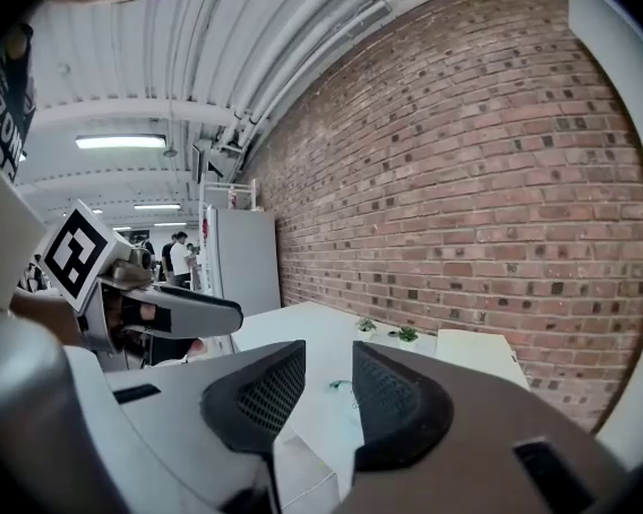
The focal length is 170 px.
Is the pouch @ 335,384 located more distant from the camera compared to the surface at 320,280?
Nope
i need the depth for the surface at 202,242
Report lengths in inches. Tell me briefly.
The distance from the camera to the surface at 202,242 is 62.0 in.
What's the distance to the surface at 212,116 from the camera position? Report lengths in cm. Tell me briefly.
The surface at 212,116 has a depth from the camera of 134.1 cm.
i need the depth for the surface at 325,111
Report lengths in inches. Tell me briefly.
The camera sees the surface at 325,111 at a depth of 40.2 in.
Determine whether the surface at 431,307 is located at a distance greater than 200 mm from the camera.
Yep
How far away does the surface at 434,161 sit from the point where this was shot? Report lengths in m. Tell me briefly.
The surface at 434,161 has a depth from the camera of 0.560 m.
